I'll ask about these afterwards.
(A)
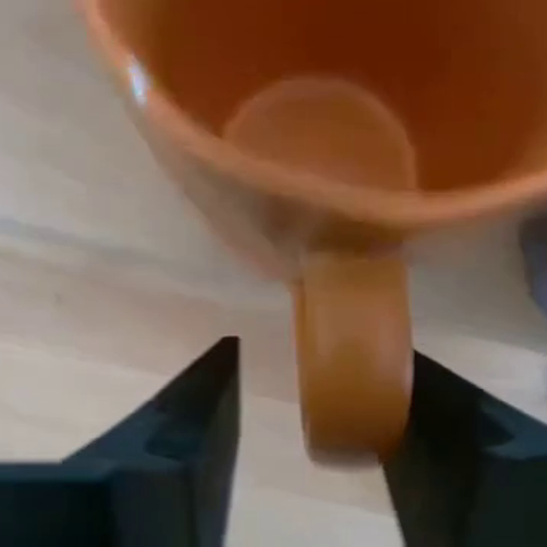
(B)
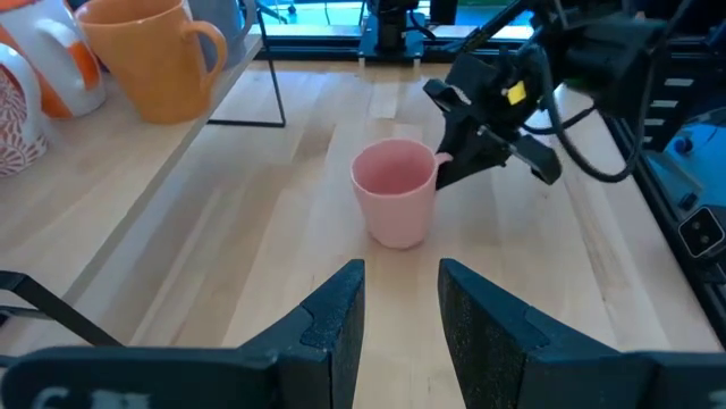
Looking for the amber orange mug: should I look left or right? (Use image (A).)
Right
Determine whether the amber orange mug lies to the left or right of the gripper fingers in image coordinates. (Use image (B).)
Left
